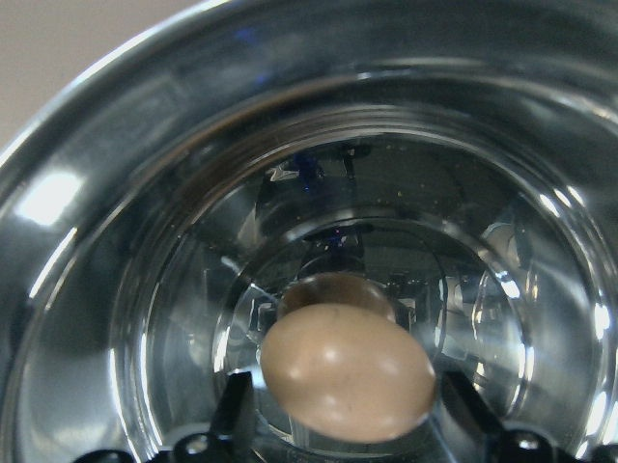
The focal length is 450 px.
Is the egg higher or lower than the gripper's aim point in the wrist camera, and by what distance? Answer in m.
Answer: up 0.019
